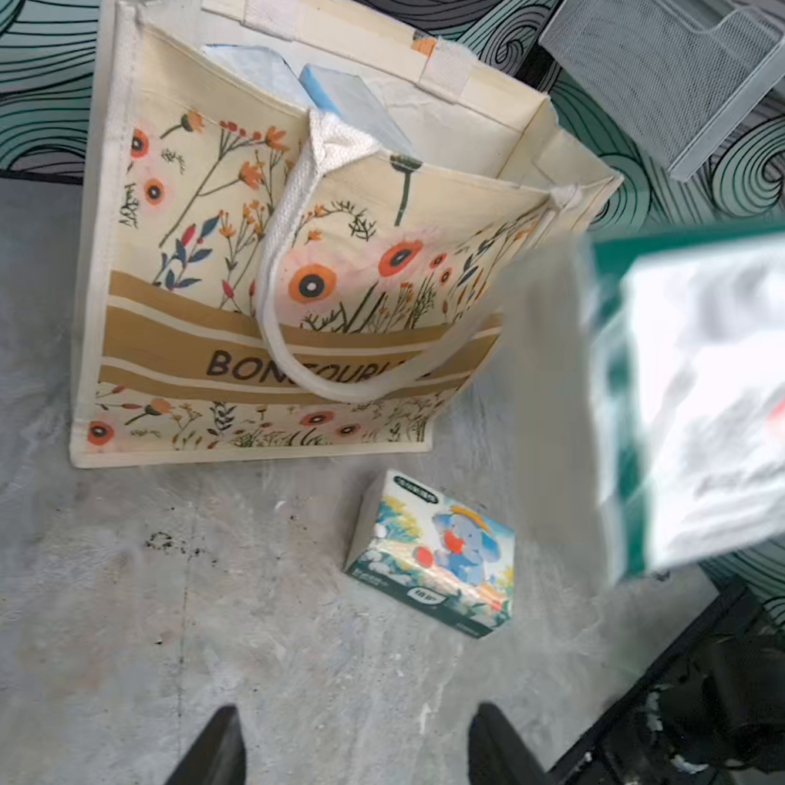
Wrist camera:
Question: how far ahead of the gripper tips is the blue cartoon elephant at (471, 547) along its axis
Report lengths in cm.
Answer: 30.3

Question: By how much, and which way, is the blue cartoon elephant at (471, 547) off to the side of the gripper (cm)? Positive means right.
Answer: 10.2

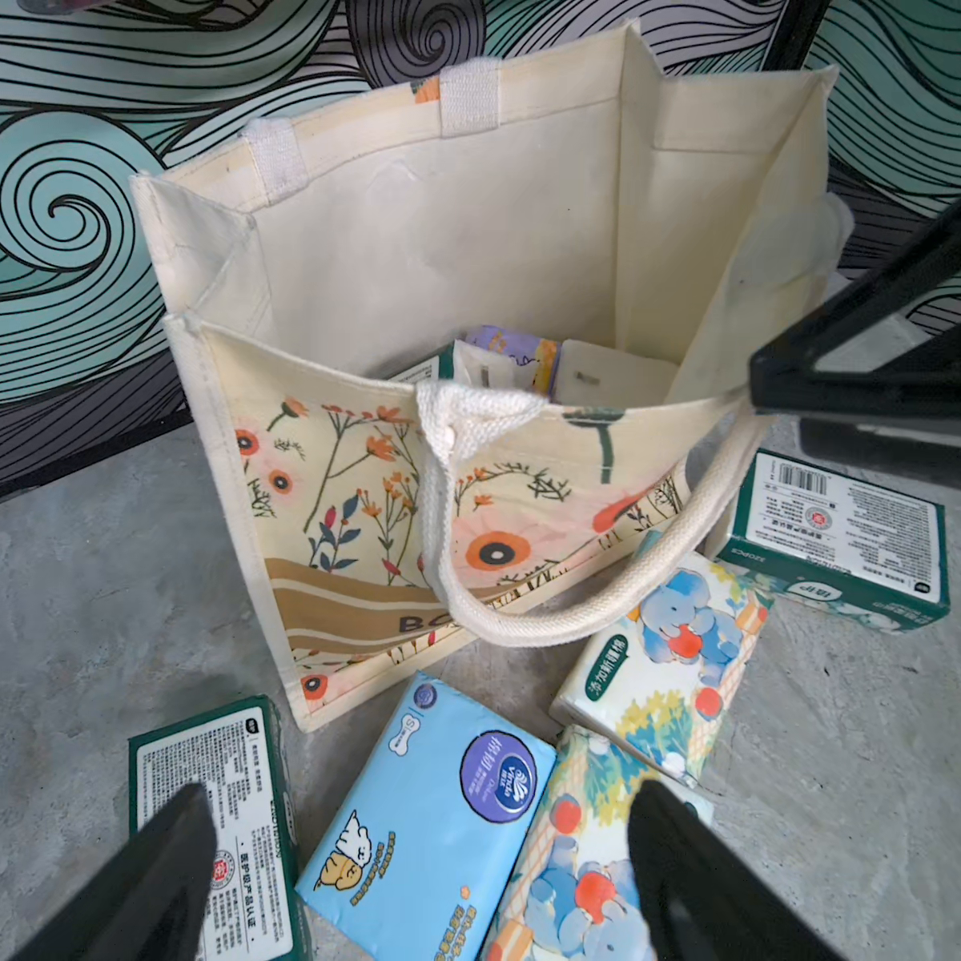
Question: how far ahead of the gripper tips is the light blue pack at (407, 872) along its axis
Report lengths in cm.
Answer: 11.4

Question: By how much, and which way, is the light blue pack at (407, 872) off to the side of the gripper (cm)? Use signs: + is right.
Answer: -0.7

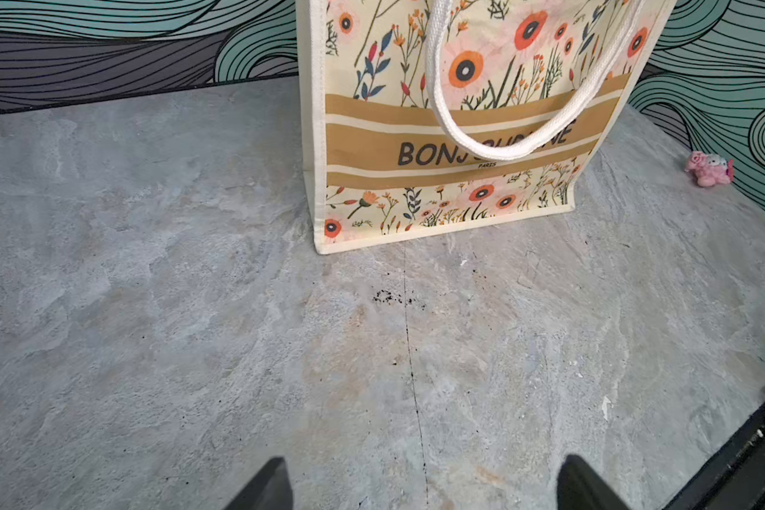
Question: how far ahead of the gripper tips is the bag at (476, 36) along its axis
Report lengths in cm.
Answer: 26.2

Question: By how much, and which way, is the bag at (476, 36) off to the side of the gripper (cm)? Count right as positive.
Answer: 3.9

